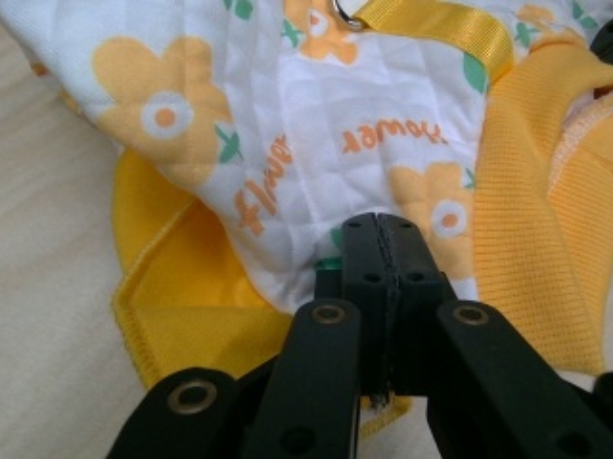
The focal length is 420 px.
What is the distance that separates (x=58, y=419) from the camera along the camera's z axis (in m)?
0.10

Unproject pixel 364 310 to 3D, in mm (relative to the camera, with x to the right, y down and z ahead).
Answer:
(11, 15, 74)

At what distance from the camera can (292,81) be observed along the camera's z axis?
9.8 cm

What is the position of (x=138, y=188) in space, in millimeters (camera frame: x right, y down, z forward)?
(-37, -9, 95)

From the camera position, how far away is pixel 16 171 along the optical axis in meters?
0.12

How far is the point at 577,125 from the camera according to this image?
0.327ft

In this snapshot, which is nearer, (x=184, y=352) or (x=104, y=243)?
(x=184, y=352)

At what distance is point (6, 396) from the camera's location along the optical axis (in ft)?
0.33

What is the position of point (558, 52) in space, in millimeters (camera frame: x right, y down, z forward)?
(68, -48, 106)

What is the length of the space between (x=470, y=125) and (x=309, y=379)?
68 millimetres

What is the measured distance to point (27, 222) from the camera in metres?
0.12

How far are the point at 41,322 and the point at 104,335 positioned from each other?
0.01 meters

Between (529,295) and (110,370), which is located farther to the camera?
(110,370)

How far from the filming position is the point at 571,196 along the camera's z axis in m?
0.09

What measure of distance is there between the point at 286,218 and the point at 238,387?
0.120 ft

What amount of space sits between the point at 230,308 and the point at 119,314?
0.081 ft

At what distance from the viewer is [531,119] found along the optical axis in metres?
0.10

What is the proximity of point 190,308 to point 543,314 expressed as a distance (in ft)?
0.24

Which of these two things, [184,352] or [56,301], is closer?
[184,352]

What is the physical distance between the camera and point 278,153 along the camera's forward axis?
0.09 meters
